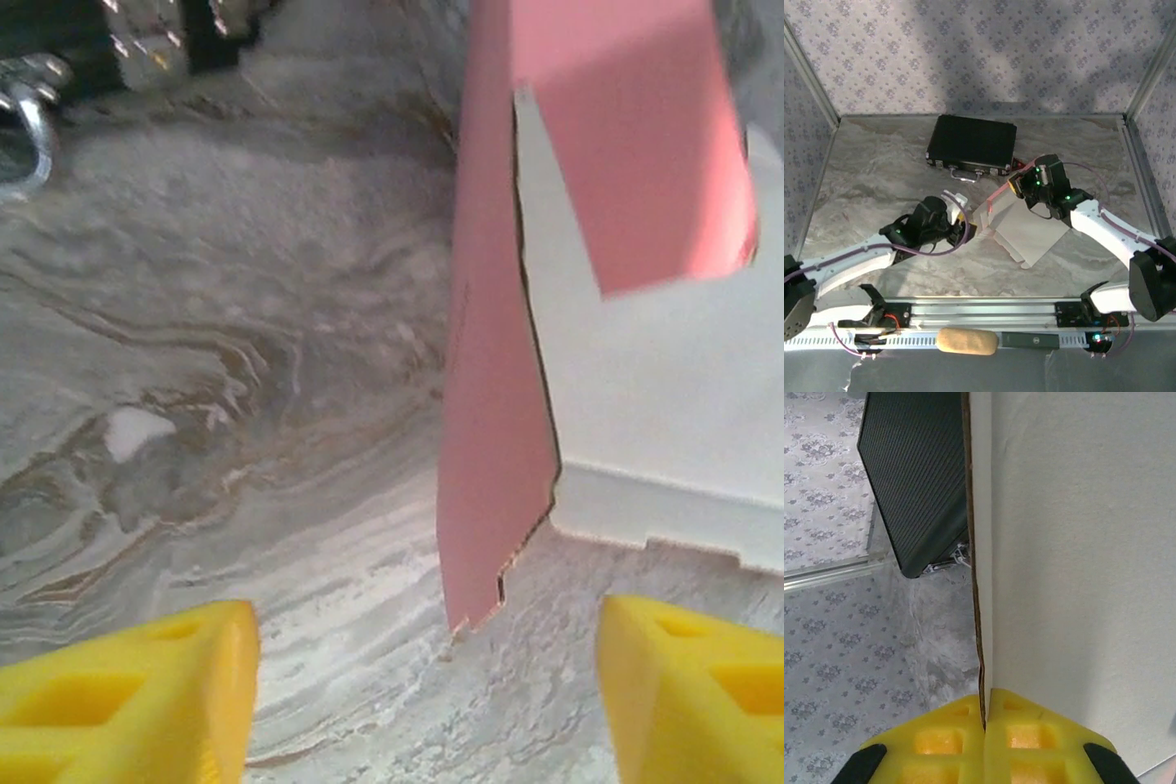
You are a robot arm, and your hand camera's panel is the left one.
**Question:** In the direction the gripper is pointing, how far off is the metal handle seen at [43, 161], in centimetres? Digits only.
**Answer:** 18.2

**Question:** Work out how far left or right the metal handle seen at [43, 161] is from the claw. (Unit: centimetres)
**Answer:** 14.3 to the left

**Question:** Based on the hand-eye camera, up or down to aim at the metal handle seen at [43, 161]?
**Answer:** up

